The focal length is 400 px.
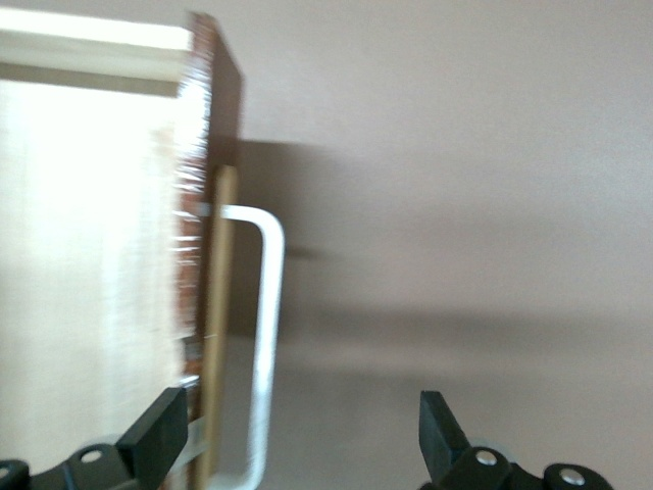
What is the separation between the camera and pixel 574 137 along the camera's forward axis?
0.338 metres

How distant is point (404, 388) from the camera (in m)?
0.365

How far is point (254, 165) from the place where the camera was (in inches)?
13.96

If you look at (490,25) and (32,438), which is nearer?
(32,438)

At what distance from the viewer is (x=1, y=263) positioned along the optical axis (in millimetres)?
242

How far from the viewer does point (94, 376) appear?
0.253m

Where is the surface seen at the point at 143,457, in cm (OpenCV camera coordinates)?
(-5.6, 6.2, 11.7)

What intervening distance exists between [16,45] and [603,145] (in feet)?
1.363

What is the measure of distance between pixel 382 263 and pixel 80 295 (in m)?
0.232

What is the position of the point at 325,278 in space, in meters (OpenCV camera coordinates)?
(-0.003, 0.026, 0.360)

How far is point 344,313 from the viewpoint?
0.362 m

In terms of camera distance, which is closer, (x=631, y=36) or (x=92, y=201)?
(x=92, y=201)

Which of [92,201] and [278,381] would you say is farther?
[278,381]

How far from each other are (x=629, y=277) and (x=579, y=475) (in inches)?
12.87

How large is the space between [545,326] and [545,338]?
0.011m

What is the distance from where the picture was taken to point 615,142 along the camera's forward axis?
13.26 inches

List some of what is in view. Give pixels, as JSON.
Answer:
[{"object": "white handle", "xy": [268, 337]}]

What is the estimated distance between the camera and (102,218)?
0.244m
